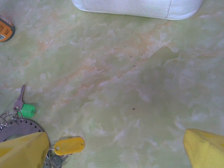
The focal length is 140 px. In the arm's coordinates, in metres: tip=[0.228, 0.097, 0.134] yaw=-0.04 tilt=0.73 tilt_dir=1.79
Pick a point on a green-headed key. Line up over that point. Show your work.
Green-headed key: at (27, 110)
Spot straight below the gripper: (133, 128)
Gap right in the picture ≈ -0.188 m
Gap up in the picture ≈ 0.033 m
Picture right, in the arm's axes = (cos(yaw), sin(yaw)) = (cos(-0.04), sin(-0.04)) = (0.999, -0.040)
Picture up, in the arm's axes = (-sin(yaw), cos(yaw)) = (0.040, 0.999)
Move = gap right × picture right + gap up × picture up = -0.188 × (0.999, -0.040) + 0.033 × (0.040, 0.999) = (-0.186, 0.040) m
Target = tip + move = (0.228, 0.097) + (-0.186, 0.040) = (0.042, 0.137) m
Distance to move = √((-0.186)² + 0.040²) = 0.190 m
Lined up to begin with (within 0.02 m)? 0.190 ≥ 0.02, so no
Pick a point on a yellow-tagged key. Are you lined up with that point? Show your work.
Yellow-tagged key: at (69, 144)
Spot straight below the gripper: (133, 128)
Gap right in the picture ≈ -0.104 m
Gap up in the picture ≈ -0.024 m
Picture right, in the arm's axes = (cos(yaw), sin(yaw)) = (cos(-0.04), sin(-0.04)) = (0.999, -0.040)
Picture up, in the arm's axes = (-sin(yaw), cos(yaw)) = (0.040, 0.999)
Move = gap right × picture right + gap up × picture up = -0.104 × (0.999, -0.040) + (-0.024) × (0.040, 0.999) = (-0.105, -0.020) m
Target = tip + move = (0.228, 0.097) + (-0.105, -0.020) = (0.123, 0.077) m
Distance to move = √((-0.105)² + (-0.020)²) = 0.107 m
Lined up (within 0.02 m)? 0.107 ≥ 0.02, so no
